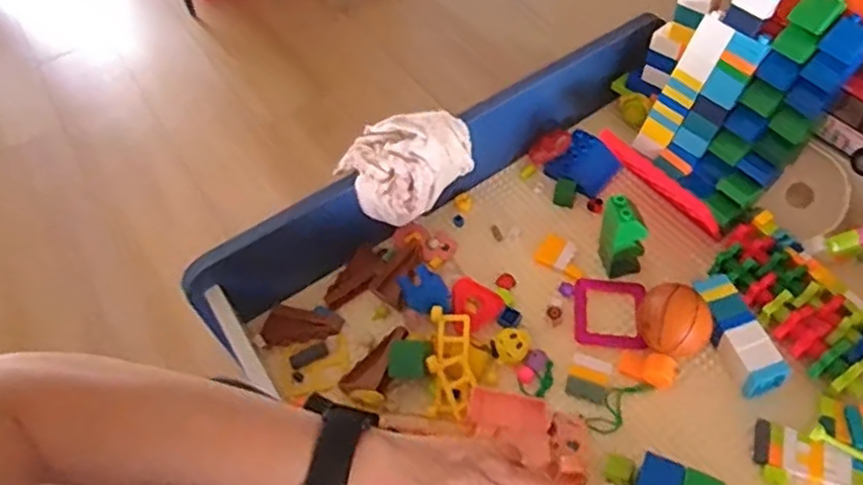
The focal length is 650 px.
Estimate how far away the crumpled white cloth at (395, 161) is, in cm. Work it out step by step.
Opposite edges: (362, 212), (461, 119)
Actual size ≈ 12.6 cm
Apparent size = √((461 − 362)² + (212 − 119)²) = 136 px
Distance from the camera = focal length × actual size ÷ apparent size = 650 × 12.6 ÷ 136 = 60.2 cm
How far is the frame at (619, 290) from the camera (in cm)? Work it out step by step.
Opposite edges: (573, 298), (644, 298)
Actual size ≈ 6.2 cm
Apparent size = 644 − 573 = 71 px
Distance from the camera = focal length × actual size ÷ apparent size = 650 × 6.2 ÷ 71 = 56.8 cm
